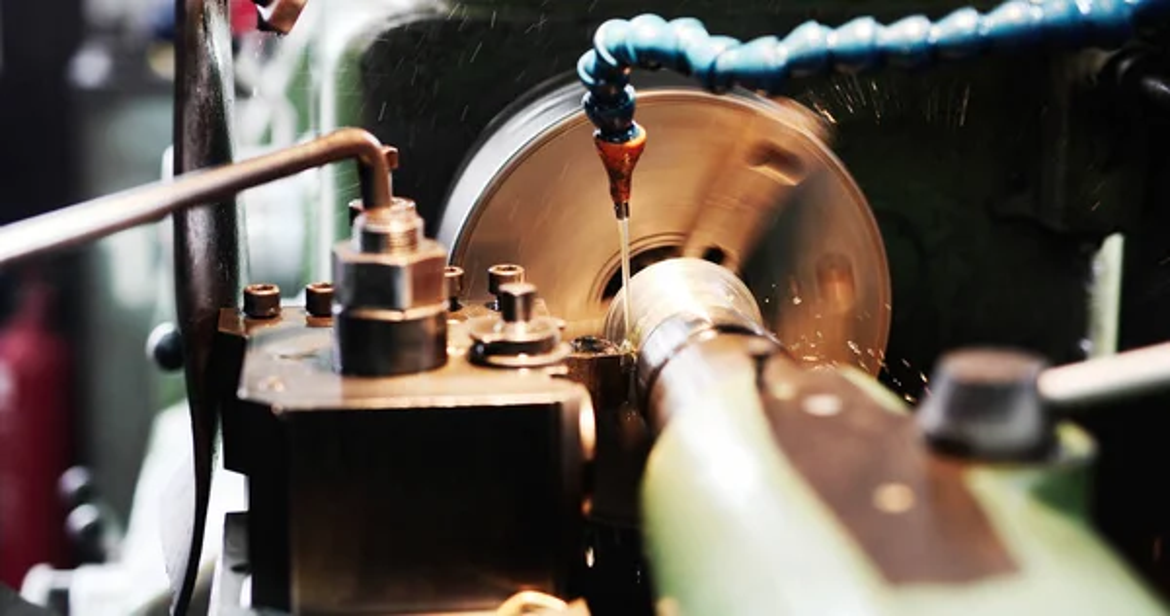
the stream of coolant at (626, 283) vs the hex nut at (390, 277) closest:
hex nut
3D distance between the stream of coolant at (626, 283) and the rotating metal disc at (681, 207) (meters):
0.081
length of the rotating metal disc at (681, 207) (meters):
0.213
